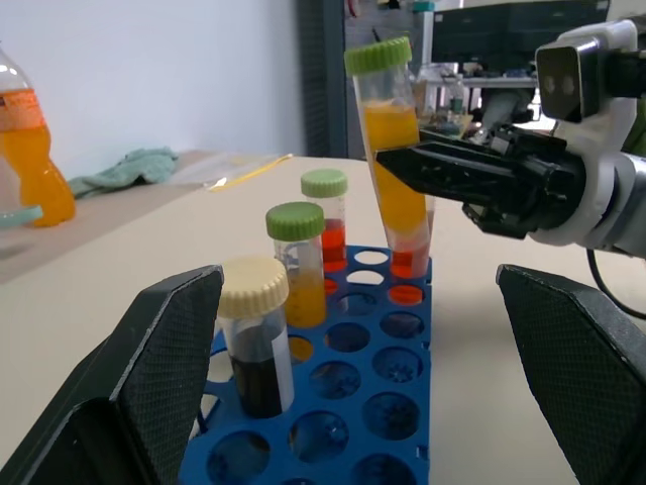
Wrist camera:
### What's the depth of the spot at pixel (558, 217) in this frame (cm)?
Roughly 22.3 centimeters.

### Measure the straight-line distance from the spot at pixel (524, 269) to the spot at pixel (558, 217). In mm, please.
Roughly 158 millimeters.

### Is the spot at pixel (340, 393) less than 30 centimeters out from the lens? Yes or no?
Yes.

